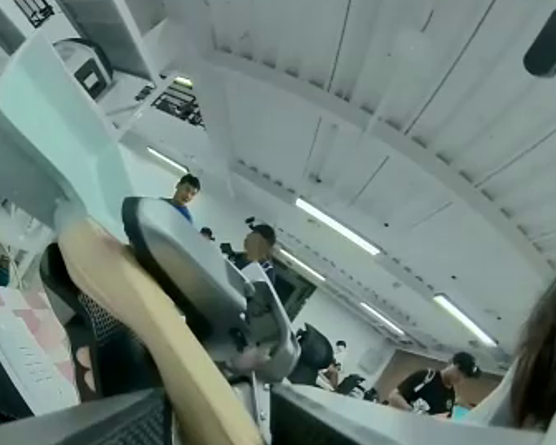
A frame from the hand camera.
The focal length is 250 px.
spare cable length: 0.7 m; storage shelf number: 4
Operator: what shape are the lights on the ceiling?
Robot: they're long, thin straight strips.
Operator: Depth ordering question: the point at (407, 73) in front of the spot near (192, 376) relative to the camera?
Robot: no
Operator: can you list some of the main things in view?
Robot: there are several people, a chair, ceiling lights and a white ceiling with beams.
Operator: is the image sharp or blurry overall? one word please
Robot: blurry
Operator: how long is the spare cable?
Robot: 0.7 m
